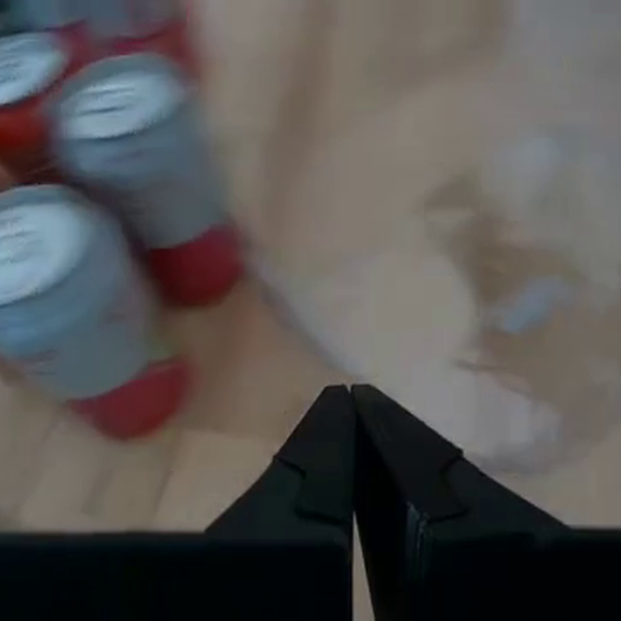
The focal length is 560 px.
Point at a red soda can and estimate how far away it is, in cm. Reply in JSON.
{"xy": [131, 131], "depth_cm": 22.9}
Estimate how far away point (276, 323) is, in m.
0.31
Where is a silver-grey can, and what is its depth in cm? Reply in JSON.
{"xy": [38, 283], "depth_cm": 19.3}
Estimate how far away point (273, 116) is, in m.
0.40
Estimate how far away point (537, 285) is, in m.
0.30
